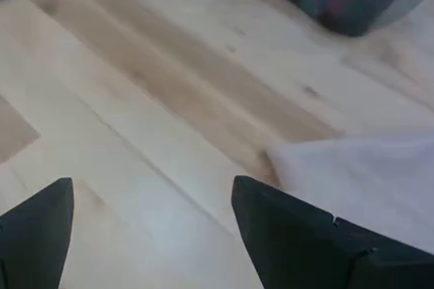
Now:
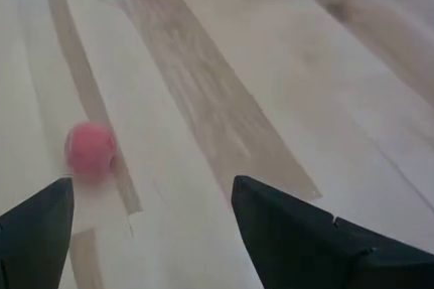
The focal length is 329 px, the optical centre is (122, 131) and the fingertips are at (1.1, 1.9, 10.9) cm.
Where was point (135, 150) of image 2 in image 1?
out of view
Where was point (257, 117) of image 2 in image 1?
out of view
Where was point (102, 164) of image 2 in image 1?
out of view
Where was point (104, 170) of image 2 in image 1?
out of view
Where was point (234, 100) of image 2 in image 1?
out of view
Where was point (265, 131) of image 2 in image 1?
[0, 105]
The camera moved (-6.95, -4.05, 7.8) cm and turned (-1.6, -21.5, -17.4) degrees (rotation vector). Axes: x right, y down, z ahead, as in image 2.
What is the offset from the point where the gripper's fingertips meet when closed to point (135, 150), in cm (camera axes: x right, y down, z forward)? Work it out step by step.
Same point in image 1: out of view, so can't triangulate
Depth by eye ≈ 19.9 cm
Right of the camera = (x − centre x) × depth / focal length = (135 − 122) × 19.9 / 329 = 0.8 cm
Down from the camera = (y − centre y) × depth / focal length = (150 − 131) × 19.9 / 329 = 1.1 cm
Offset = (right, down, depth) − fingertips = (0.8, 1.1, 19.9) − (1.1, 1.9, 10.9) = (-0.3, -0.8, 9.0) cm
Between the fingers? no
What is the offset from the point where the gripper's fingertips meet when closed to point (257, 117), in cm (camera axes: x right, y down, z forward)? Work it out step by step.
Same point in image 1: out of view, so can't triangulate
Depth by eye ≈ 19.9 cm
Right of the camera = (x − centre x) × depth / focal length = (257 − 122) × 19.9 / 329 = 8.2 cm
Down from the camera = (y − centre y) × depth / focal length = (117 − 131) × 19.9 / 329 = -0.8 cm
Offset = (right, down, depth) − fingertips = (8.2, -0.8, 19.9) − (1.1, 1.9, 10.9) = (7.1, -2.7, 9.0) cm
Between the fingers? no
